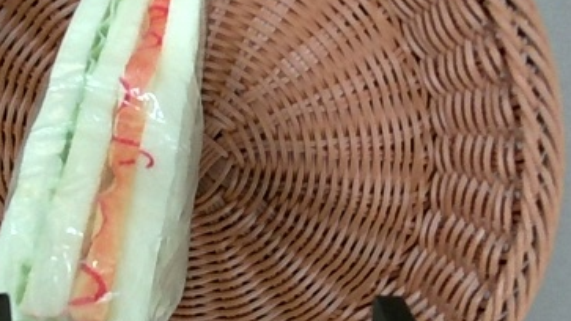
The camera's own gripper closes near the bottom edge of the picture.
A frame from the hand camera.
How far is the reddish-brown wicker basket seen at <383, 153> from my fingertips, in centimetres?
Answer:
It measures 13.2 centimetres.
